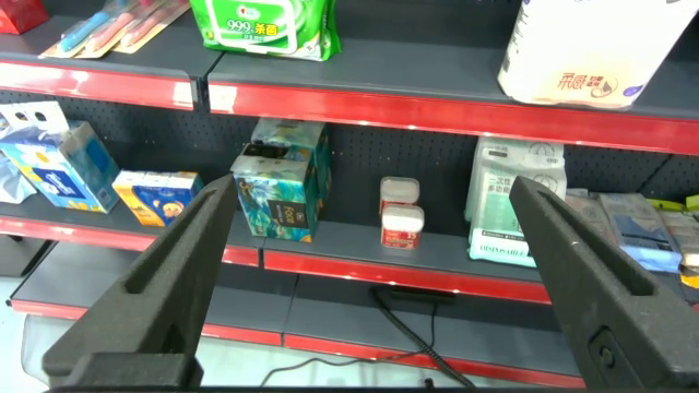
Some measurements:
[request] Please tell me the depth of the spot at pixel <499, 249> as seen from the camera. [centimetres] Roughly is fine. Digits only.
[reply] 72
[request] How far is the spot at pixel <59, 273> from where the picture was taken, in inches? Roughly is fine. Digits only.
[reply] 42
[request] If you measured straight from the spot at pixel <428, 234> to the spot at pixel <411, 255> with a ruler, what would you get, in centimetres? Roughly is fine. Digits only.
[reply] 8
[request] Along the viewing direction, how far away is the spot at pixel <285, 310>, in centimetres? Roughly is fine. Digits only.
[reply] 100
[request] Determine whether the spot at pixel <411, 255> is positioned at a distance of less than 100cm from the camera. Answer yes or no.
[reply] Yes.
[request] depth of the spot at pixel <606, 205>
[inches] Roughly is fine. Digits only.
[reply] 31
